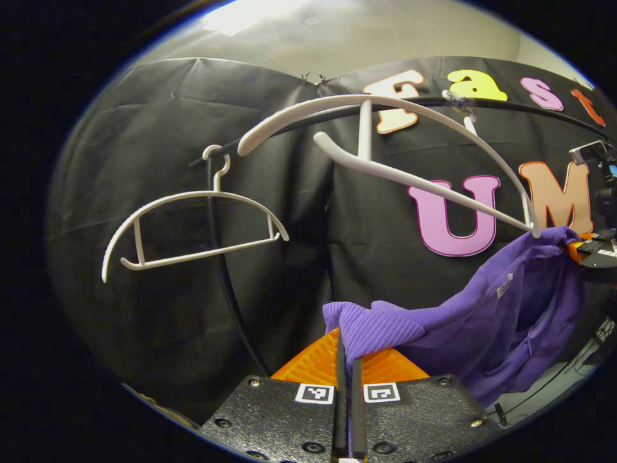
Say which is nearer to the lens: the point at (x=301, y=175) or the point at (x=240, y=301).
The point at (x=240, y=301)

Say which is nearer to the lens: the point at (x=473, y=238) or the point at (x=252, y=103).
The point at (x=473, y=238)

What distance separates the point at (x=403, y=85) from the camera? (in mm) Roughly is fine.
Around 561 mm

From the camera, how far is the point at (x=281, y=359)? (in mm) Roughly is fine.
Around 527 mm

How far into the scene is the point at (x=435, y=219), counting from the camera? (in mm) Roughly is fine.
Around 540 mm

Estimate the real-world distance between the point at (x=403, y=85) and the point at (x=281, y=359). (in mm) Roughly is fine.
Around 1212 mm

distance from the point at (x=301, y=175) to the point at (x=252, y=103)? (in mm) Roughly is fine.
Around 371 mm

